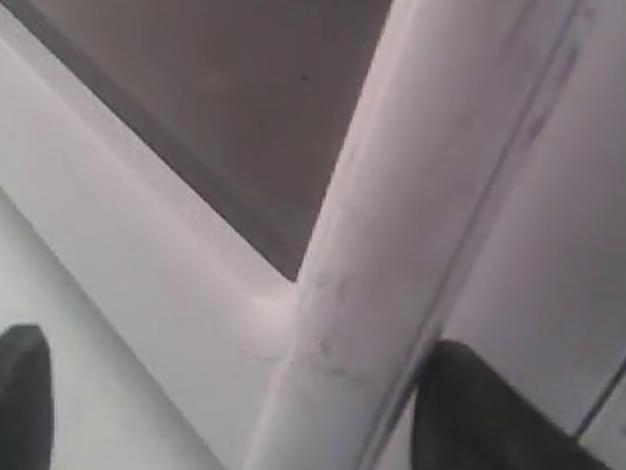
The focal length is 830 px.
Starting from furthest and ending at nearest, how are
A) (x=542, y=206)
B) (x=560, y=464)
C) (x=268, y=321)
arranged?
(x=268, y=321) → (x=542, y=206) → (x=560, y=464)

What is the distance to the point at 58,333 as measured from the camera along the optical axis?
0.270 m

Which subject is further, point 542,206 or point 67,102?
point 67,102

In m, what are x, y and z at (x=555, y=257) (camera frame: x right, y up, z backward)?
(0.036, -0.003, -0.131)

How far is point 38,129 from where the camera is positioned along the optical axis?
258 millimetres

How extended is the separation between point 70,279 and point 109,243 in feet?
0.186

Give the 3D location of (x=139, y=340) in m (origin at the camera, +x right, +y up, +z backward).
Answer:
(-0.050, -0.031, -0.242)

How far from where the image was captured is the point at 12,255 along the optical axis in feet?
0.956

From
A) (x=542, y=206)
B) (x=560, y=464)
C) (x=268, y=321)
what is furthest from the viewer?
(x=268, y=321)

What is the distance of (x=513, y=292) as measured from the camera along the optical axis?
0.451 ft

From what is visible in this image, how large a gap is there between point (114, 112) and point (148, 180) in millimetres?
33

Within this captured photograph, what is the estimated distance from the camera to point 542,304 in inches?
5.32

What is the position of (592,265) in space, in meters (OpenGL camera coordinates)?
(0.041, -0.004, -0.128)

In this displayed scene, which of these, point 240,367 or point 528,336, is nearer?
point 528,336

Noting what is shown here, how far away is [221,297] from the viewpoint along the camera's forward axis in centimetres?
20.8

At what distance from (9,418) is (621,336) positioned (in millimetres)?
87

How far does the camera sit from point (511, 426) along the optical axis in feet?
0.318

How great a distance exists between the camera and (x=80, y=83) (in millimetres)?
257

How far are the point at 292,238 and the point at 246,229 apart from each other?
0.053ft

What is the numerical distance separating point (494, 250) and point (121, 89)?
14.5 cm

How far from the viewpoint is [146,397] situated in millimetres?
261

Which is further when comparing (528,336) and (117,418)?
(117,418)
